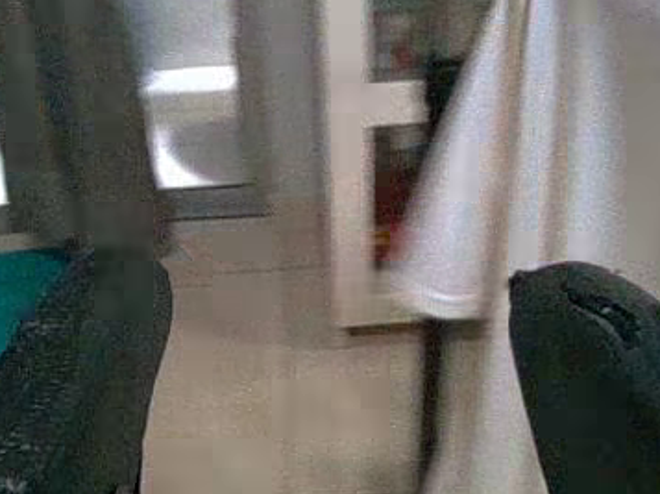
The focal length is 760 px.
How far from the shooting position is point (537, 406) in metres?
0.097

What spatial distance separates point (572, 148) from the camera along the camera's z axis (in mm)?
395

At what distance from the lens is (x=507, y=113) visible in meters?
0.399

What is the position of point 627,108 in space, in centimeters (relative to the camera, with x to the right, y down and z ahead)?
(14.4, -6.8, 37.6)

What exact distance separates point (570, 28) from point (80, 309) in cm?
35.2

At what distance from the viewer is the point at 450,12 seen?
1.400ft

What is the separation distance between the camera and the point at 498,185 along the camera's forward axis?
0.406 meters

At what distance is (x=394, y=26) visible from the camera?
3.440ft

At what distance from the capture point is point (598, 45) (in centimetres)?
37.4

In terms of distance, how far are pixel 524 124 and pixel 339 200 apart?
2.493 ft

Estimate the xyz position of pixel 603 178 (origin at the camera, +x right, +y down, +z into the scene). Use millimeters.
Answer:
(138, -35, 393)

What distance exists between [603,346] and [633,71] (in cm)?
32.3

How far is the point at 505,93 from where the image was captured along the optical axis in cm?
39.7

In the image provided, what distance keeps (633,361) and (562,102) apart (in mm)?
338

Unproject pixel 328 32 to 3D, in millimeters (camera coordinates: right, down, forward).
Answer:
(-4, -289, 1011)

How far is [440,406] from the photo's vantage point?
2.029 ft
